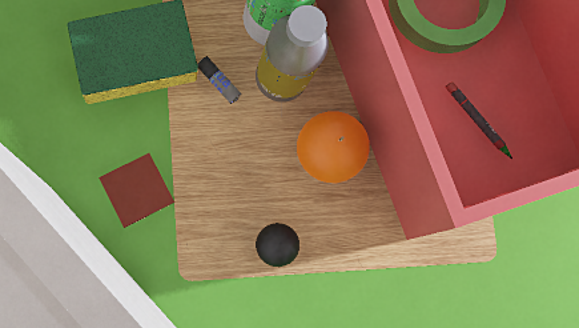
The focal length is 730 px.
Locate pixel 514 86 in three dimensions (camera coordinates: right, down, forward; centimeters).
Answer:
(21.7, -7.6, 74.4)

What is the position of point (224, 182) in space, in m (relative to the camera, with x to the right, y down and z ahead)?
(-0.062, 0.017, 0.685)

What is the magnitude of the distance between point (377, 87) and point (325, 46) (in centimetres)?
6.6

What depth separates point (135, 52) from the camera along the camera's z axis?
0.656 m

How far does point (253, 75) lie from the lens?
70.9cm

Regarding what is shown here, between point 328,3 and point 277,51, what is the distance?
12.0 centimetres

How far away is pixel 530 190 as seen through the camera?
601 millimetres

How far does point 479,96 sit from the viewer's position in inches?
29.01

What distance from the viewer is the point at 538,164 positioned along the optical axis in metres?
0.733

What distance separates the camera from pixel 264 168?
694 mm

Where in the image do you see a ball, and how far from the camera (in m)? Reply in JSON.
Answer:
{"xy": [277, 244], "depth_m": 0.643}

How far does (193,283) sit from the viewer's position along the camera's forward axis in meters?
0.664

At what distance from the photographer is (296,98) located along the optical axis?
2.330 feet
